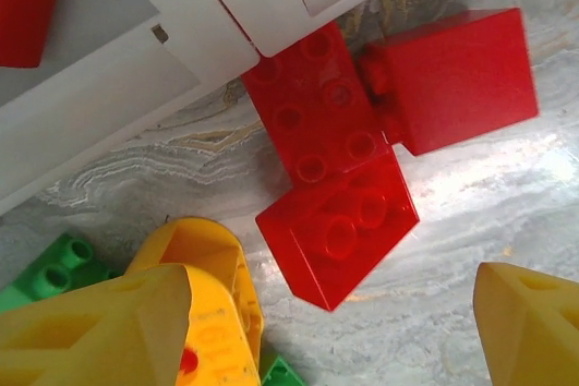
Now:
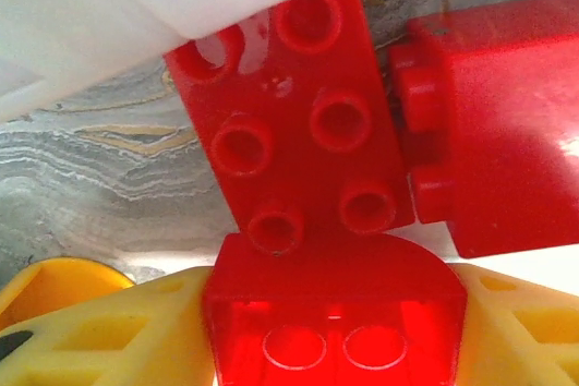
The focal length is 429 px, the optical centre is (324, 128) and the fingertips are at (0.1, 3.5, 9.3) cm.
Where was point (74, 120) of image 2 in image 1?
[168, 134]
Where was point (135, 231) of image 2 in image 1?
[209, 207]
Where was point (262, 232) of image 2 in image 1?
[304, 169]
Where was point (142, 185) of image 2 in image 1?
[213, 172]
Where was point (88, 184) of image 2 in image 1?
[177, 177]
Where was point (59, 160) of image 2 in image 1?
[158, 163]
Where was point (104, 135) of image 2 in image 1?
[188, 141]
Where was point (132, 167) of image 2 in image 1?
[206, 160]
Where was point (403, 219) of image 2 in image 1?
[381, 149]
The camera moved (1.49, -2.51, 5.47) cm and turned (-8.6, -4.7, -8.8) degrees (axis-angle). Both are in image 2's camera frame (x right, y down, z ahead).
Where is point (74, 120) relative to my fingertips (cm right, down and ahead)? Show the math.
Match in image 1: (168, 134)
Lens distortion: small
Corrected for the turn = (168, 134) rotated by (8.6, 4.7, 8.8) degrees = (211, 49)
Parallax in x = 211 - 74 = 137 px
Pixels from centre = 211 - 324 = -113 px
Depth = (focal length × move right - pixels from centre × move ahead) / parallax = (429 × 1.49 - (-113) × 5.47) / 137 = (639.21 - (-618.11)) / 137 = 1257.32 / 137 = 9.2 cm
Right of the camera = (x - centre x) × depth / focal length = (74 - 324) × 9.2 / 429 = -5.4 cm
Down from the camera = (y - centre y) × depth / focal length = (120 - 128) × 9.2 / 429 = -0.2 cm
Offset = (right, down, depth) - fingertips = (-5.4, -0.2, 9.2) - (0.1, 3.5, 9.3) = (-5.5, -3.7, -0.1) cm
Would the fingertips close on that exact spot? no
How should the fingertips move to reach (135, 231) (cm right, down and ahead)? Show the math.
Match in image 1: (209, 207)
Lens distortion: small
Corrected for the turn = (209, 207) rotated by (8.6, 4.7, 8.8) degrees = (242, 126)
Parallax in x = 242 - 135 = 107 px
Pixels from centre = 242 - 324 = -82 px
Depth = (focal length × move right - pixels from centre × move ahead) / parallax = (429 × 1.49 - (-82) × 5.47) / 107 = (639.21 - (-448.54)) / 107 = 1087.75 / 107 = 10.2 cm
Right of the camera = (x - centre x) × depth / focal length = (135 - 324) × 10.2 / 429 = -4.5 cm
Down from the camera = (y - centre y) × depth / focal length = (231 - 128) × 10.2 / 429 = 2.4 cm
Offset = (right, down, depth) - fingertips = (-4.5, 2.4, 10.2) - (0.1, 3.5, 9.3) = (-4.6, -1.1, 0.9) cm
Would the fingertips close on that exact spot? maybe
